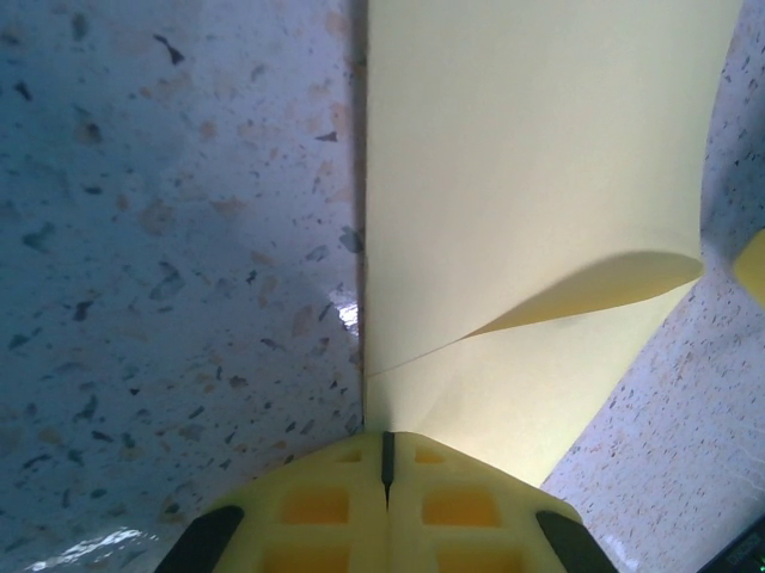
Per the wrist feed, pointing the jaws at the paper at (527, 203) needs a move up.
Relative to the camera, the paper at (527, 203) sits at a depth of 9.0 centimetres.
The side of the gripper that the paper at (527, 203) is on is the right.
